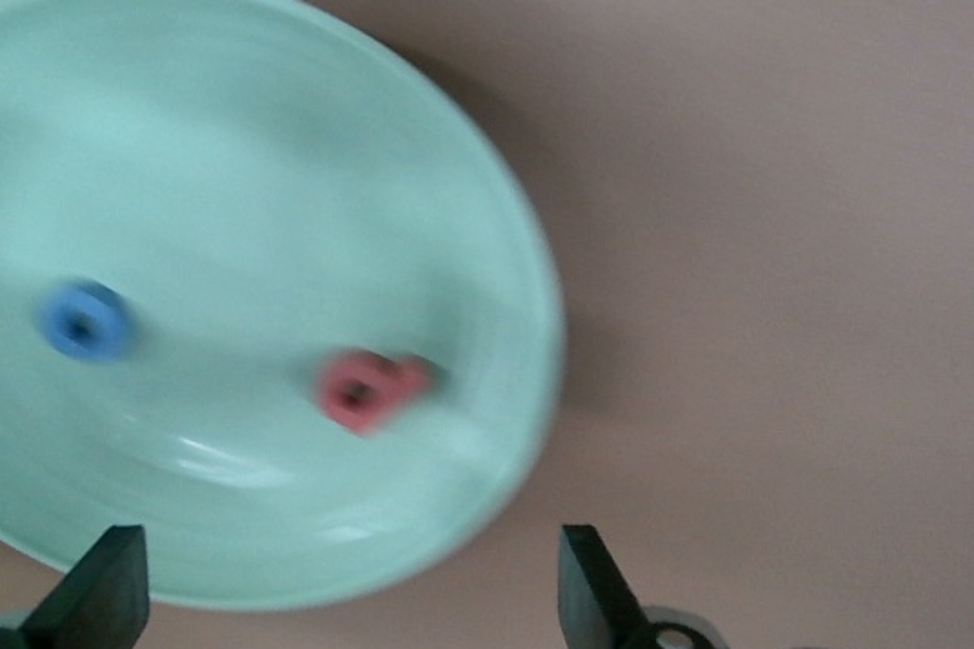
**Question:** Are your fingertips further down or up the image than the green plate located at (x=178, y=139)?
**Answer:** Down.

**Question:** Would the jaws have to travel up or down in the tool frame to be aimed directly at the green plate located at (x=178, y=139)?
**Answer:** Up.

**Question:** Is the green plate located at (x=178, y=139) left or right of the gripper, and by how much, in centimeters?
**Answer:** 4.8 cm to the left.

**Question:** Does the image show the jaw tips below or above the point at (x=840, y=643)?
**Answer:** Above.

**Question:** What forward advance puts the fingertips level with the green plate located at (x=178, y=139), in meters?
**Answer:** 0.030 m.

